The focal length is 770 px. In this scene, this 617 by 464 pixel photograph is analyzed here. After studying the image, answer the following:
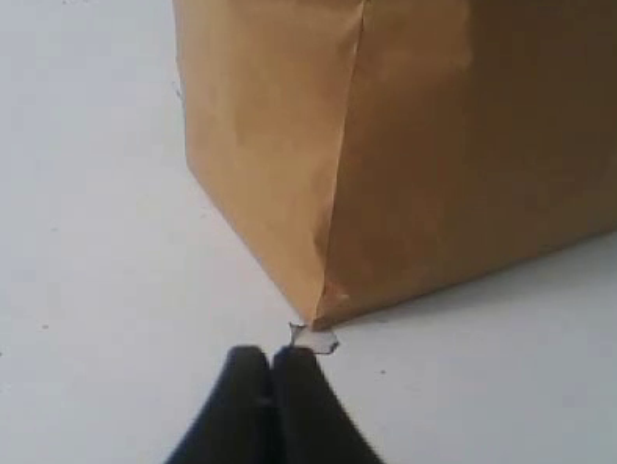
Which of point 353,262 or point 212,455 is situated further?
point 353,262

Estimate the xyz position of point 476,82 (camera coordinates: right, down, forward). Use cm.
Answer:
(5.6, -5.0, 26.2)

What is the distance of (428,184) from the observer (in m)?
0.29

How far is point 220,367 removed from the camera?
0.31 m

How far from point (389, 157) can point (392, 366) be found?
0.09m

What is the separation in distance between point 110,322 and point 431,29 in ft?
0.61

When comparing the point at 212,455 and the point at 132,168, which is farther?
the point at 132,168

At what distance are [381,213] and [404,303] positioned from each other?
0.231 feet

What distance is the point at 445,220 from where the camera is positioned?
0.31m

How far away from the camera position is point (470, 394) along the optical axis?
0.30 metres

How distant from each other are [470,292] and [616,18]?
0.13 m

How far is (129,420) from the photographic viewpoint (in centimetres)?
29.2

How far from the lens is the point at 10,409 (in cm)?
29.7

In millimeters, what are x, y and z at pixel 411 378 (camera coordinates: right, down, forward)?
(40, 57, 308)

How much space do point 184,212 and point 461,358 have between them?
6.27 inches

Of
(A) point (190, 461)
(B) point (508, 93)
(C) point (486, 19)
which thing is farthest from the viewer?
(B) point (508, 93)

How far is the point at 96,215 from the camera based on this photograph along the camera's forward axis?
39.3cm

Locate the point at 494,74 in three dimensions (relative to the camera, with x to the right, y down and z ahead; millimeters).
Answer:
(62, -53, 264)

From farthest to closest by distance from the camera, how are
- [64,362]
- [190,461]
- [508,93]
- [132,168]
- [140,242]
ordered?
1. [132,168]
2. [140,242]
3. [64,362]
4. [508,93]
5. [190,461]

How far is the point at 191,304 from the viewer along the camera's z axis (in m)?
0.34

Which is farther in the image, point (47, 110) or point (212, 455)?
point (47, 110)

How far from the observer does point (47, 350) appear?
0.32m

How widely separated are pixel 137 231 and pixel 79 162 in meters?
0.08
